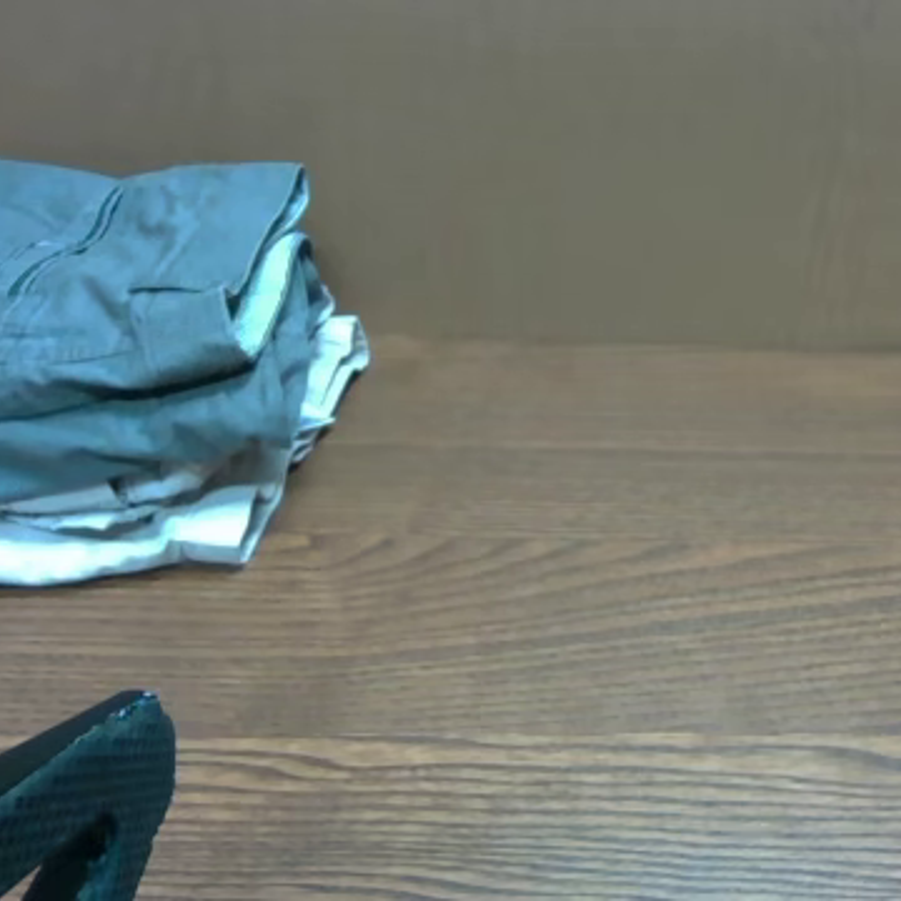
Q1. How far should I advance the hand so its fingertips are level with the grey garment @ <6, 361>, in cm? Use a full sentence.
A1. Measured along the approach axis, the fingertips are short of the grey garment @ <6, 361> by 24.9 cm.

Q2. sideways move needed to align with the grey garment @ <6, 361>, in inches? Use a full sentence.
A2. Laterally, the grey garment @ <6, 361> lies away from the gripper tips by 9.2 in left.

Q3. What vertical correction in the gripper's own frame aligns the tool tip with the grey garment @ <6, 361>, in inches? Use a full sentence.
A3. The TCP, moving up or down in the end effector's frame to center on the grey garment @ <6, 361>, needs to go 1.7 in down.

